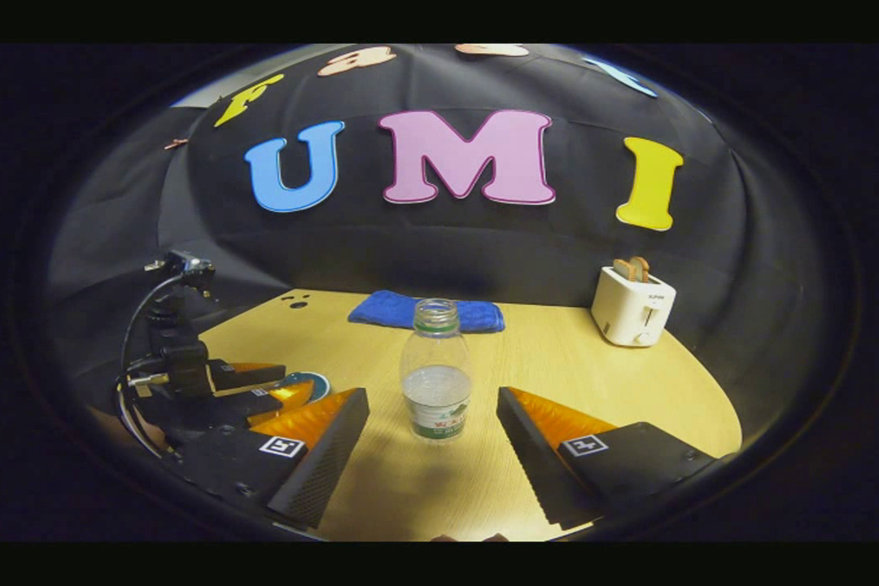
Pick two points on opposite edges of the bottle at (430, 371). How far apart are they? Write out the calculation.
True size ~ 5.9 cm
Edges: (401, 375), (469, 367)
Size in the image = sqrt((469 - 401)**2 + (375 - 367)**2) = 68 px
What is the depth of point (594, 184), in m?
0.374
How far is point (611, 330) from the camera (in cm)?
42.3
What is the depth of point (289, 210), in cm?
55.1
